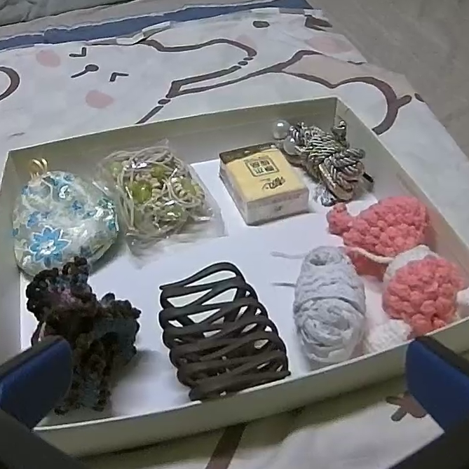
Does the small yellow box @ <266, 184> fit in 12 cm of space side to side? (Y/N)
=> Y
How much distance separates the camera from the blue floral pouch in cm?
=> Around 38.5 cm.
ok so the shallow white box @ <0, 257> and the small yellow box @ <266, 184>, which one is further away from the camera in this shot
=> My answer is the small yellow box.
